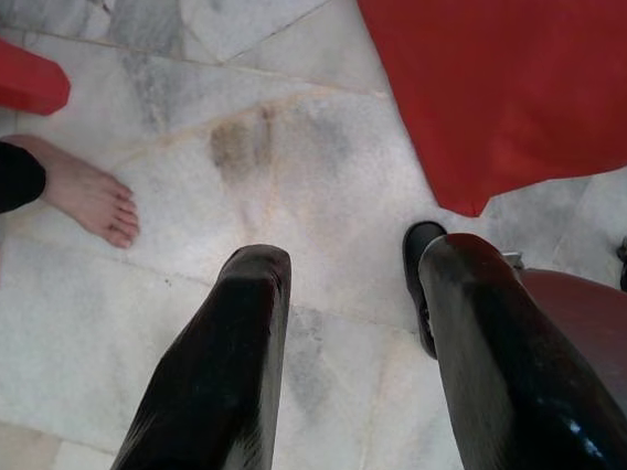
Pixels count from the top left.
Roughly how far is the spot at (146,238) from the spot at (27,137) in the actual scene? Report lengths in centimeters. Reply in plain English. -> Best guess: 23.8 cm.
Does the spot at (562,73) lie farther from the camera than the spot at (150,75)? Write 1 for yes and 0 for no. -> 0
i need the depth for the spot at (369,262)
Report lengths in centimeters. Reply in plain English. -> Around 65.4 cm.
